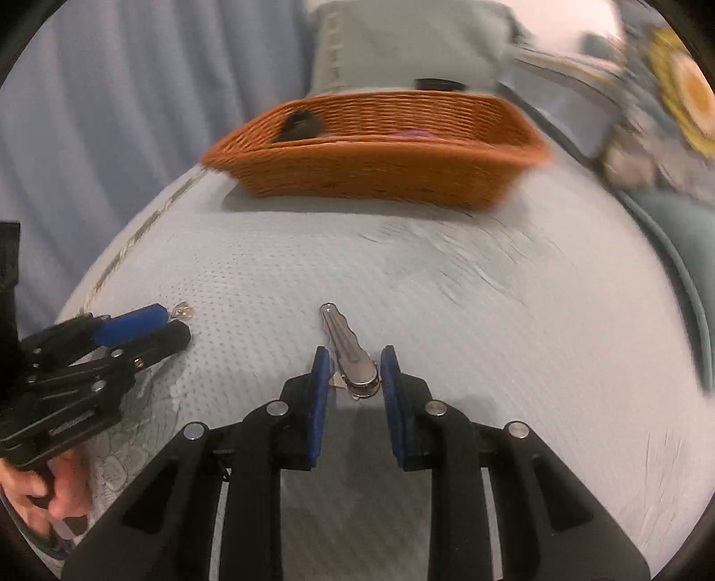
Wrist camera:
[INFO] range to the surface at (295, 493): 9.1cm
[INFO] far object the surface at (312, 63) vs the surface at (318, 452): The surface at (312, 63)
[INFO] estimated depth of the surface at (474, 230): 17.8cm
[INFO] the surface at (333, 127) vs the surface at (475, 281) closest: The surface at (475, 281)
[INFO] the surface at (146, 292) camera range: 18.8cm
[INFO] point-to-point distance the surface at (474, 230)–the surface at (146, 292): 26.9cm
